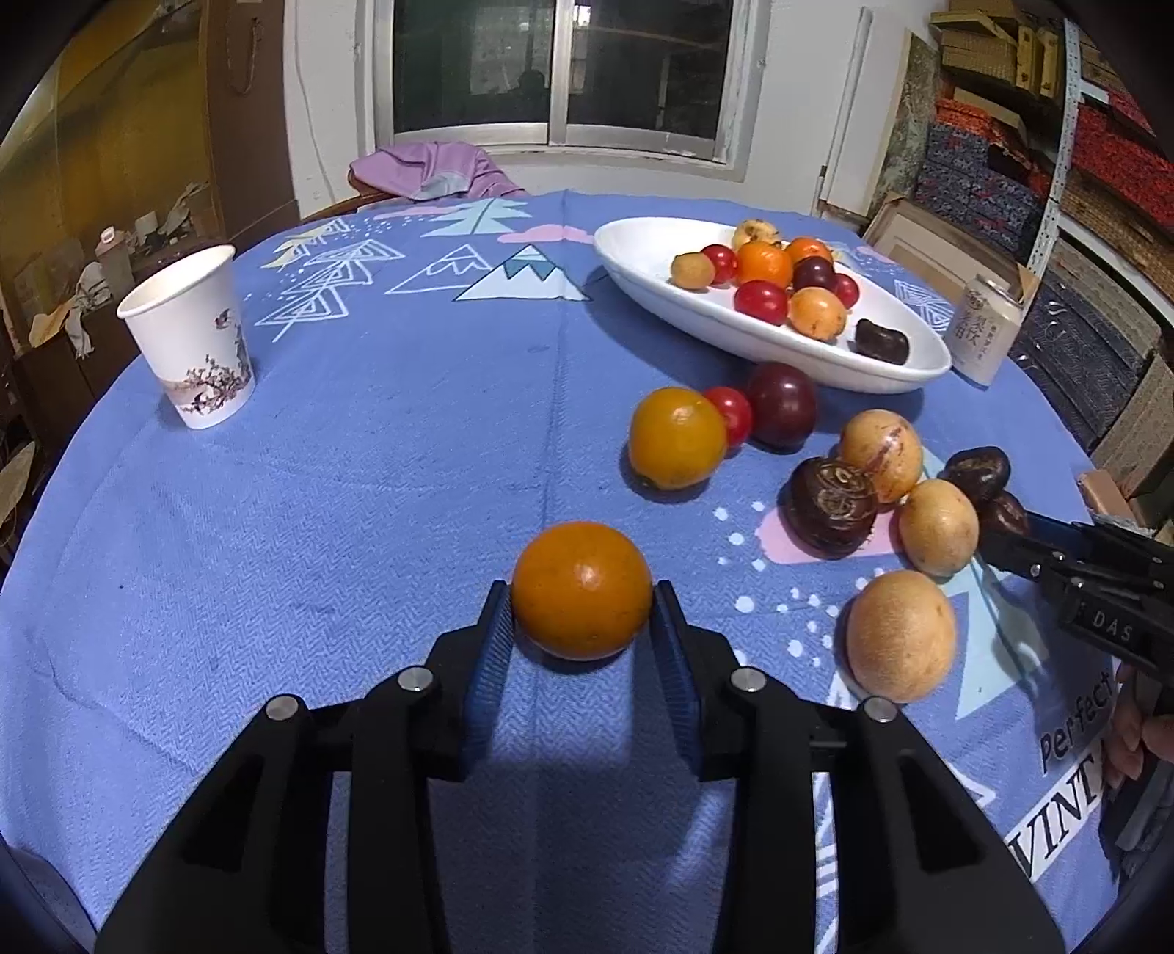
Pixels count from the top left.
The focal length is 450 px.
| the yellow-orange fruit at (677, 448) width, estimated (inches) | 1.4 |
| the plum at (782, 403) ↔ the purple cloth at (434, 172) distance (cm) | 101.6 |
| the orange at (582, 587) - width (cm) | 3.5 |
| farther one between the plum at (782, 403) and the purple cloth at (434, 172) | purple cloth |
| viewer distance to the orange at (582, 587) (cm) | 10.3 |
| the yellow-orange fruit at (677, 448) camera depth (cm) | 15.0 |
